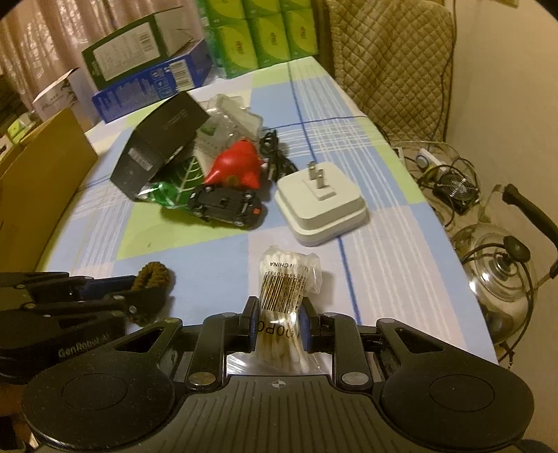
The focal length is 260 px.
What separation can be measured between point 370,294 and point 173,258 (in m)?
0.171

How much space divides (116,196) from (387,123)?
76.0 centimetres

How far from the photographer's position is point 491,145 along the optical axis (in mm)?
519

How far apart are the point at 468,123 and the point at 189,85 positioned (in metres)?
0.797

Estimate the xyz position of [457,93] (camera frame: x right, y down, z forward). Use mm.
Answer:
(570, -468, 581)

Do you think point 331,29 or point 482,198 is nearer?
point 331,29

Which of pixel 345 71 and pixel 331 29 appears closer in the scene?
pixel 331 29

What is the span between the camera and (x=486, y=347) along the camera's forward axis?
12.9 centimetres

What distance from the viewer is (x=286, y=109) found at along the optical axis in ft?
1.169

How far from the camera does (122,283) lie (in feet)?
0.615

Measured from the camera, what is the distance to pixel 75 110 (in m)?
0.468

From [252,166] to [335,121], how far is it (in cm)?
15.9

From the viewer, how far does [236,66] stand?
1.553ft

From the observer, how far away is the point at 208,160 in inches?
10.23

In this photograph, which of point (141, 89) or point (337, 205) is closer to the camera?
point (337, 205)

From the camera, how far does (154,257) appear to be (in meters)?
0.230

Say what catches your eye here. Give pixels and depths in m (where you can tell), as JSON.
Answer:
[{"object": "glass kettle", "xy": [499, 279]}, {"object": "quilted chair", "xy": [391, 59], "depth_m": 0.552}, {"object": "cardboard box", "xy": [38, 181]}]

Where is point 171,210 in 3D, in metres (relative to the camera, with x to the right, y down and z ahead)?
(-0.115, -0.033, 0.264)
